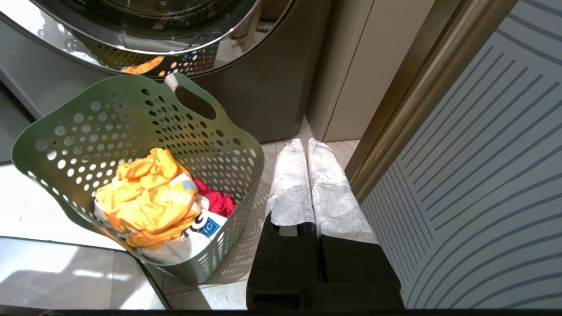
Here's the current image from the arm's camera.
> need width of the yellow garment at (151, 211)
0.199 m
